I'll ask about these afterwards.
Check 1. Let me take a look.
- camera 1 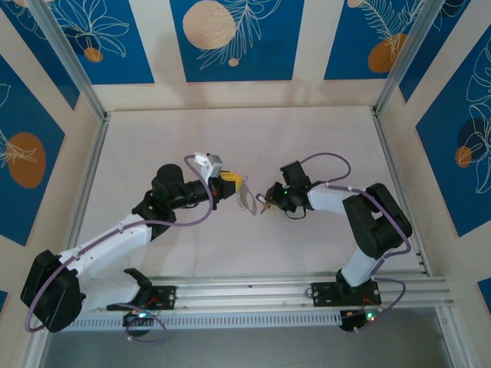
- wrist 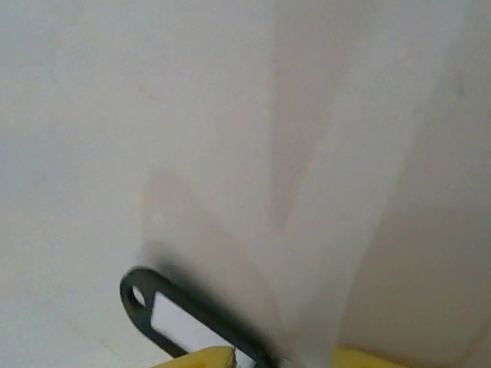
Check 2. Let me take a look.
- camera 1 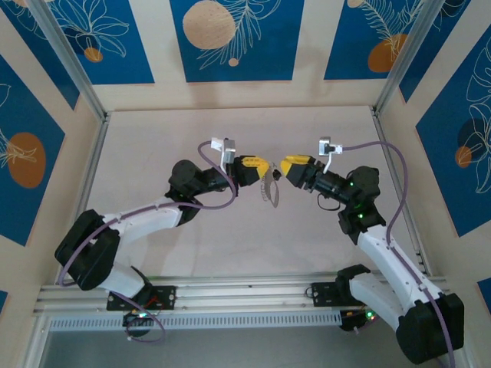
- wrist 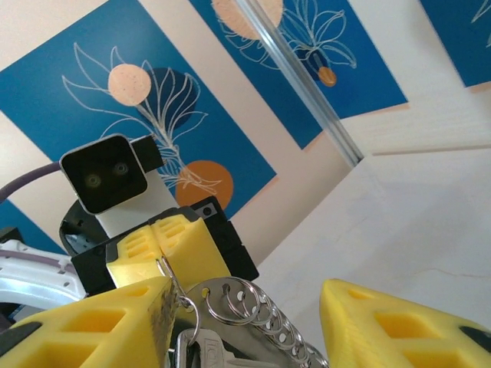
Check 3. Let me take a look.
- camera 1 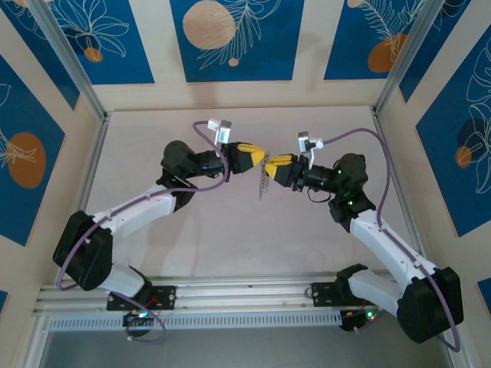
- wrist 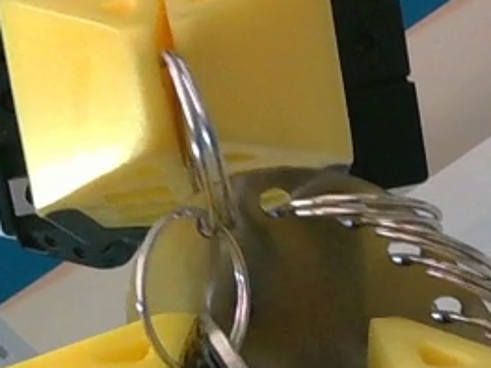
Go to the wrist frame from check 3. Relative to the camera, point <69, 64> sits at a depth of 9.6 centimeters.
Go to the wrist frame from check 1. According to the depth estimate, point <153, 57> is 10.9 centimeters from the camera.
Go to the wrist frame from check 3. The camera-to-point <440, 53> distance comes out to 79.7 centimeters.
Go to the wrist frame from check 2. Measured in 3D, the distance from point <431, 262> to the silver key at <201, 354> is 47.1 centimeters.
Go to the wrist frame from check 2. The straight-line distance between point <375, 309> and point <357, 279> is 51.0 centimeters.
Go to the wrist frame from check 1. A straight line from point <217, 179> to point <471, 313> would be 6.0 centimeters long.
